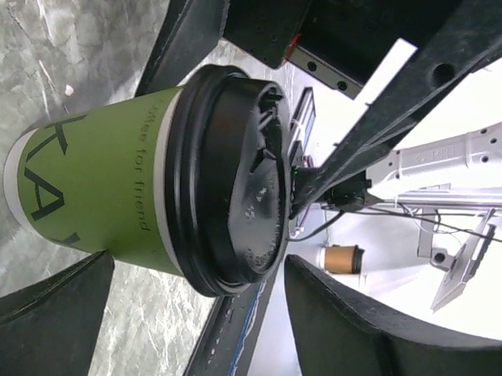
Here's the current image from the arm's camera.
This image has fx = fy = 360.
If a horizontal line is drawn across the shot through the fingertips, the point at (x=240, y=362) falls below it.
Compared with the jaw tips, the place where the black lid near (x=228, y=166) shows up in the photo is higher.
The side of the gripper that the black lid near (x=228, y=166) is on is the right.
